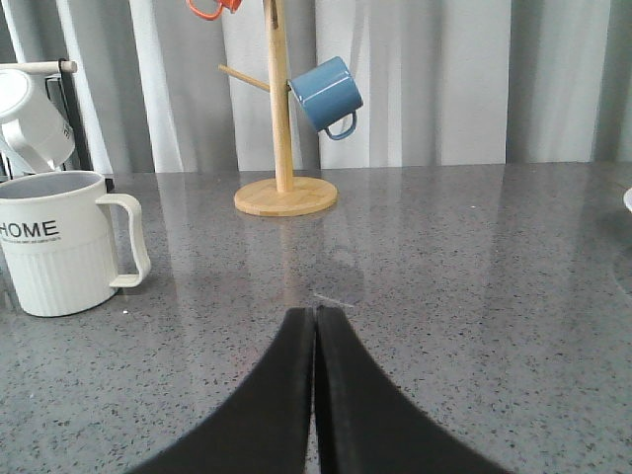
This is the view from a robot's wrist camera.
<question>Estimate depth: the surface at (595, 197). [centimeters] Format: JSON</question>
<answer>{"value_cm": 56.8}</answer>
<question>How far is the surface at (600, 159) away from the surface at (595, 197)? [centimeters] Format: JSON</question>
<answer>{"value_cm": 20.7}</answer>
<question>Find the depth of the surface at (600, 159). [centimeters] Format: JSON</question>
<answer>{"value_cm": 73.5}</answer>
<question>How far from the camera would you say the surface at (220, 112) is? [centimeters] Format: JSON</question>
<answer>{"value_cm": 77.1}</answer>
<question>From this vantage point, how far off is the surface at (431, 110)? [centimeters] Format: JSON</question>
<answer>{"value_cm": 72.6}</answer>
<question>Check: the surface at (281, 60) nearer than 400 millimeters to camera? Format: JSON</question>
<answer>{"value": false}</answer>
